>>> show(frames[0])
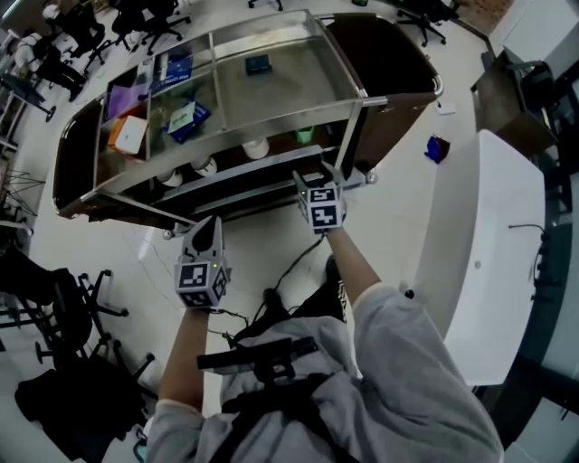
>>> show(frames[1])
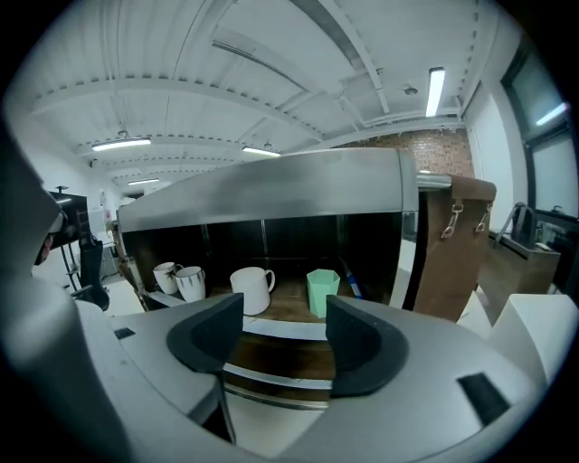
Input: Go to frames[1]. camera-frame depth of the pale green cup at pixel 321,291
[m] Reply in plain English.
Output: Looks like 0.25 m.
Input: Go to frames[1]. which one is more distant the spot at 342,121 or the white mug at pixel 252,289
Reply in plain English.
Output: Farther: the spot at 342,121
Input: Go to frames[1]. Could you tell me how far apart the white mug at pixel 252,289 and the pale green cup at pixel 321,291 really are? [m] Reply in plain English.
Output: roughly 0.14 m
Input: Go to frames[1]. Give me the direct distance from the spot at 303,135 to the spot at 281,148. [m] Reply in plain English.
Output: Approximately 0.97 m.
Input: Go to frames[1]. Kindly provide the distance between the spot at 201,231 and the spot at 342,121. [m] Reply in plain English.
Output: My estimate is 3.57 m.
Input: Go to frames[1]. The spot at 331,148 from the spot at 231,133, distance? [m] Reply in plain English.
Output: The distance is about 2.51 m.
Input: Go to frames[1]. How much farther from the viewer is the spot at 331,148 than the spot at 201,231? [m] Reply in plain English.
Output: The spot at 331,148 is farther by 2.47 m.
